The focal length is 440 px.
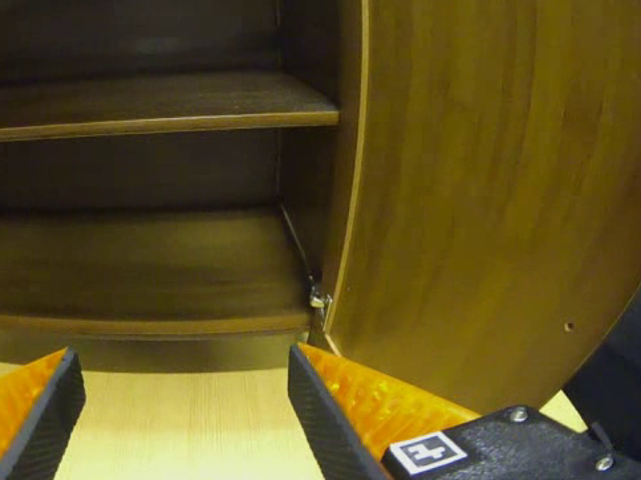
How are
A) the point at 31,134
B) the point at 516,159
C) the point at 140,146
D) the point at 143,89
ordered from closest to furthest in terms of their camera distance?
the point at 516,159 → the point at 31,134 → the point at 143,89 → the point at 140,146

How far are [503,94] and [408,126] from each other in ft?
0.325

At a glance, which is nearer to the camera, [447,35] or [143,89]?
[447,35]

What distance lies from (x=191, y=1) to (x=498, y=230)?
1.894ft

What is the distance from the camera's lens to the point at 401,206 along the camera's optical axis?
0.315 meters

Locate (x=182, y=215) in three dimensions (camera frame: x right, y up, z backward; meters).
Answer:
(-0.238, 0.046, -0.707)

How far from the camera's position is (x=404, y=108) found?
283 millimetres

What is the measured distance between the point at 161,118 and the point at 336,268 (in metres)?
0.235

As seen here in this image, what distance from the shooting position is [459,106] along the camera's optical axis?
0.749ft

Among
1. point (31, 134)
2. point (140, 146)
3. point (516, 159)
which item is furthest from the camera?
point (140, 146)

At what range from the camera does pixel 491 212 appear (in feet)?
0.729

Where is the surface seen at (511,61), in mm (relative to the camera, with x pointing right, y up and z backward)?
(102, 89, -179)

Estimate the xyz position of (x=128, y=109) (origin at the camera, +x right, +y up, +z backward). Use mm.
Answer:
(-177, 138, -347)

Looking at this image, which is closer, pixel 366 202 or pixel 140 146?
pixel 366 202

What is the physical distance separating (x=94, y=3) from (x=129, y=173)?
335 mm

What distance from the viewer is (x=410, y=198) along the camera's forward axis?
30.0 cm

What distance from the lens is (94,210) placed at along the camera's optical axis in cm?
68.4

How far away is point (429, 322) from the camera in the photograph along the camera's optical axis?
0.294 meters

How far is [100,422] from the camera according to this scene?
1.418ft

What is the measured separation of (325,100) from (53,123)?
0.261 m

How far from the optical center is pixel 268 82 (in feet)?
1.541

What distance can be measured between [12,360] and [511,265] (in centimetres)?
62.2

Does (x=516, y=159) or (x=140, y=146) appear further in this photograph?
(x=140, y=146)
